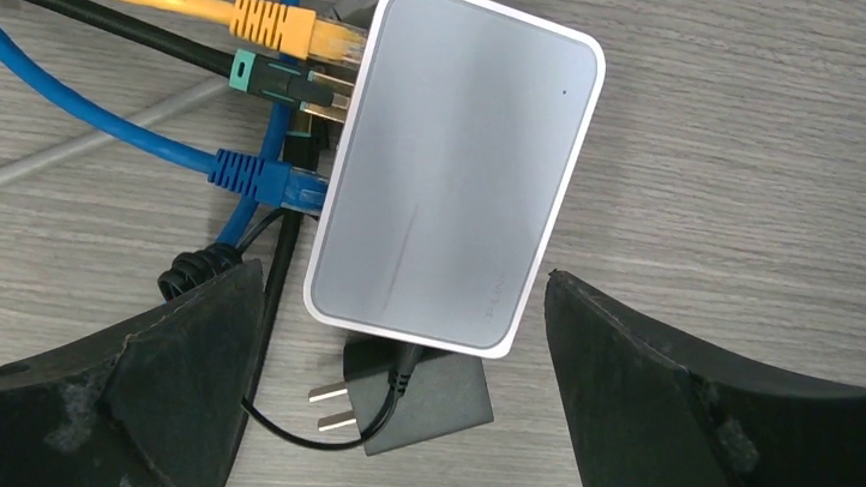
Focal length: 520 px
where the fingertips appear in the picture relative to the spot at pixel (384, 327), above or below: above
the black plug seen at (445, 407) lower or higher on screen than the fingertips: lower
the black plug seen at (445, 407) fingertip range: 2.6 inches
